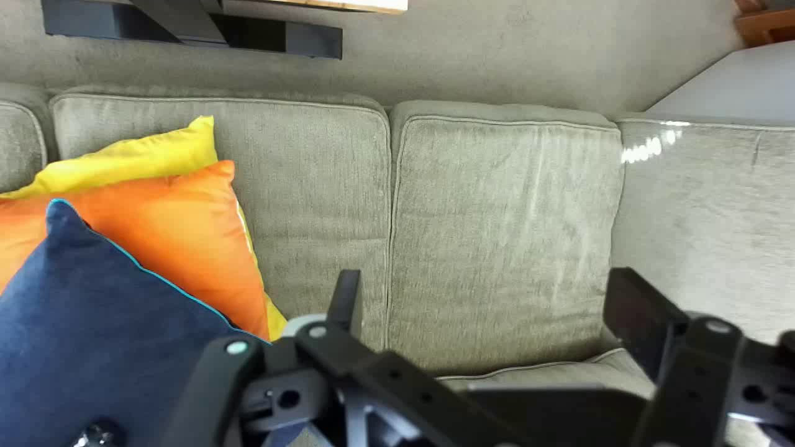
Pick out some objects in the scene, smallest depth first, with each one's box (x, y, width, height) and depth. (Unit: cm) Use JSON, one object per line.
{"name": "dark blue pillow", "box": [0, 200, 240, 247], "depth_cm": 50.5}
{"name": "orange pillow", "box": [0, 161, 278, 180], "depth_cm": 63.0}
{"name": "yellow pillow", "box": [0, 116, 286, 224], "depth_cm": 71.1}
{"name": "beige fabric sofa", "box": [0, 84, 795, 311], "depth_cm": 95.3}

